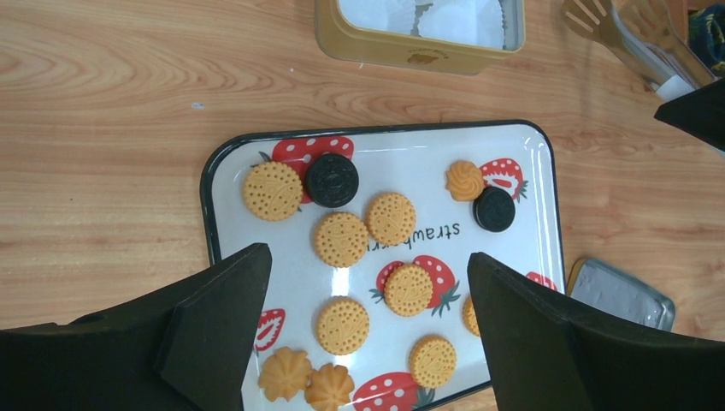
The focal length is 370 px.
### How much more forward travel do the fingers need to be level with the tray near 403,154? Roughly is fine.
Still 0.18 m.

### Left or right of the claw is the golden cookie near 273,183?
The answer is left.

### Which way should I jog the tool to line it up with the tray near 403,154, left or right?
The answer is right.

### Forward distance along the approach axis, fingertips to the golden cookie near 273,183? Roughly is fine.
About 0.12 m, forward only.

